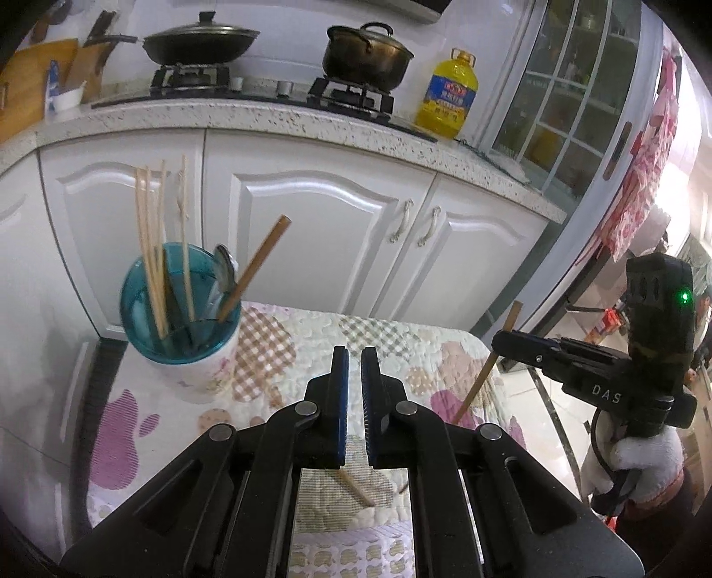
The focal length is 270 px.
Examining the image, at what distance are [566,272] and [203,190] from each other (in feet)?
3.08

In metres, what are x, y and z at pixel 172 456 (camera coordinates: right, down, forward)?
(-0.190, 0.175, 0.203)

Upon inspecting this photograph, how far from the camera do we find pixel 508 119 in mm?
813

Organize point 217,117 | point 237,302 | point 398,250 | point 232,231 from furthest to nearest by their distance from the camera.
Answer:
point 398,250
point 232,231
point 217,117
point 237,302

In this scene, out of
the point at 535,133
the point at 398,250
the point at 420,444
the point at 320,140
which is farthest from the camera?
the point at 535,133

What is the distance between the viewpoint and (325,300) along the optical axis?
69.9 cm

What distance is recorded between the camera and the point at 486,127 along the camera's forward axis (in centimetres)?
90.9

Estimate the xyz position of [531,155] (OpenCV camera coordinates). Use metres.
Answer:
(0.645, -0.486, 0.744)

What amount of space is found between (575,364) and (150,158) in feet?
2.01

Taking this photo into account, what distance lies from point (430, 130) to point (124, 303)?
0.99 m

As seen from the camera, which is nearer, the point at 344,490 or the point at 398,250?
the point at 344,490

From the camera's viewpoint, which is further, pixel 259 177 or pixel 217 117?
pixel 259 177

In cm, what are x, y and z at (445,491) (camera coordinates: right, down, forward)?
(2.0, 4.4, 4.6)

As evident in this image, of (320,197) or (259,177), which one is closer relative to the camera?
(259,177)

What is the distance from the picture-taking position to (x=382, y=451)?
65 millimetres

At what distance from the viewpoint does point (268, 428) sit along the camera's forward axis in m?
0.07

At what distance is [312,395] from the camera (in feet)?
0.29

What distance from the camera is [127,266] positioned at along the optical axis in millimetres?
489

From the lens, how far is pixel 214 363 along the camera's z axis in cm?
21.3

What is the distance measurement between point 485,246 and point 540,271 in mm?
240

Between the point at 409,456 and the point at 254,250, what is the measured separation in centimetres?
54.9

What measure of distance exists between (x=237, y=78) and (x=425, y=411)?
1.906ft

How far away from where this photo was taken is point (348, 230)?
0.56 m
